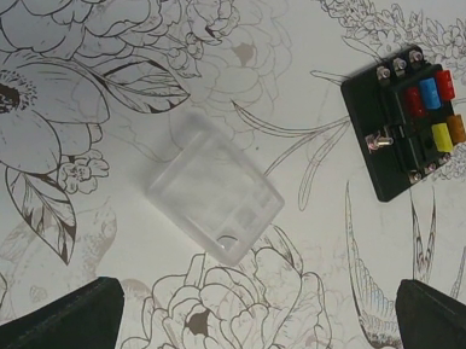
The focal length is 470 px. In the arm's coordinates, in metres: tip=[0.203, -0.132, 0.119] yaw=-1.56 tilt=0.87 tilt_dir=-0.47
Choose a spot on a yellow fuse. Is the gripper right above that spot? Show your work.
Yellow fuse: at (441, 135)
Where the gripper would land: (147, 239)
Gap right in the picture ~ 0.187 m
Gap up in the picture ~ 0.058 m
Picture right, in the arm's axes = (cos(yaw), sin(yaw)) = (cos(-1.56), sin(-1.56)) = (0.011, -1.000)
Picture up, in the arm's axes = (-sin(yaw), cos(yaw)) = (1.000, 0.011)
Move = gap right * picture right + gap up * picture up = 0.187 * (0.011, -1.000) + 0.058 * (1.000, 0.011) = (0.060, -0.186) m
New position = tip + move = (0.203, -0.132) + (0.060, -0.186) = (0.263, -0.318) m
Distance to move = sqrt(0.060**2 + (-0.186)**2) = 0.195 m
Lined up (within 0.02 m)? 0.195 >= 0.02, so no
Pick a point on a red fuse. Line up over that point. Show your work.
Red fuse: at (444, 81)
Where the gripper would land: (147, 239)
Gap right in the picture ~ 0.186 m
Gap up in the picture ~ 0.092 m
Picture right, in the arm's axes = (cos(yaw), sin(yaw)) = (cos(-1.56), sin(-1.56)) = (0.011, -1.000)
Picture up, in the arm's axes = (-sin(yaw), cos(yaw)) = (1.000, 0.011)
Move = gap right * picture right + gap up * picture up = 0.186 * (0.011, -1.000) + 0.092 * (1.000, 0.011) = (0.094, -0.185) m
New position = tip + move = (0.203, -0.132) + (0.094, -0.185) = (0.297, -0.317) m
Distance to move = sqrt(0.094**2 + (-0.185)**2) = 0.208 m
Lined up to begin with (within 0.02 m)? 0.208 >= 0.02, so no
